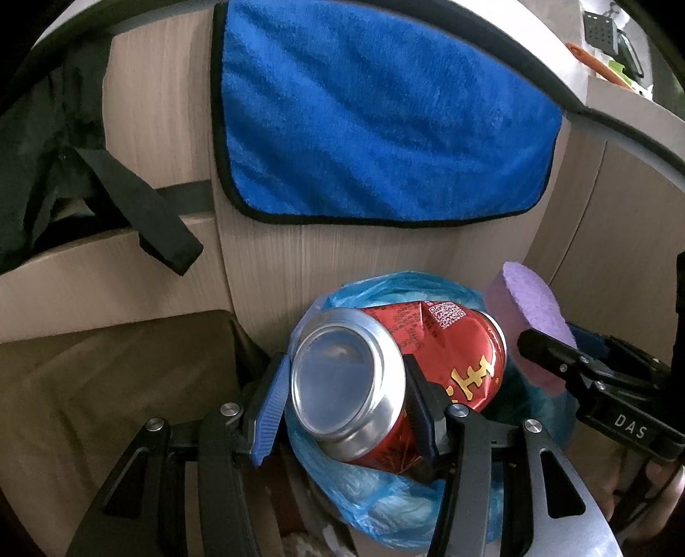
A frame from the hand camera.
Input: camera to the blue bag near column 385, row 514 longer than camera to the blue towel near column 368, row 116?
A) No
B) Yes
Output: A
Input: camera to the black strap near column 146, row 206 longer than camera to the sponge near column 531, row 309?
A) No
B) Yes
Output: A
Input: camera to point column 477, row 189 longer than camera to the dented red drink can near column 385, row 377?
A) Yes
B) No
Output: A
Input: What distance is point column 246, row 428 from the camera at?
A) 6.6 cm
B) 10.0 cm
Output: A
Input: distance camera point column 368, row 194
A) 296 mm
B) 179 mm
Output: B
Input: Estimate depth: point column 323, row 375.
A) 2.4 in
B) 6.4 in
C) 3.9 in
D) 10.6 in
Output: C
